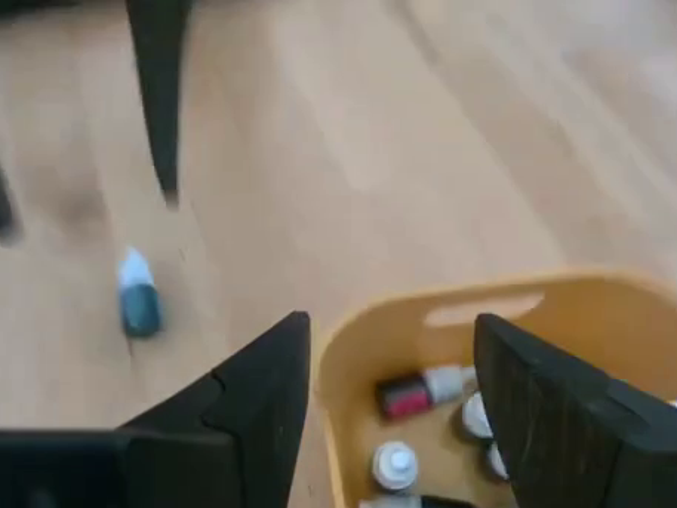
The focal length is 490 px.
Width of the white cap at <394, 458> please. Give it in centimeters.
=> Around 1.7 centimeters, I'd say.
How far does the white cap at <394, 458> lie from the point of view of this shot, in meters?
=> That's 0.184 meters.
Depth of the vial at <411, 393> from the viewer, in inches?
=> Its depth is about 8.6 inches.
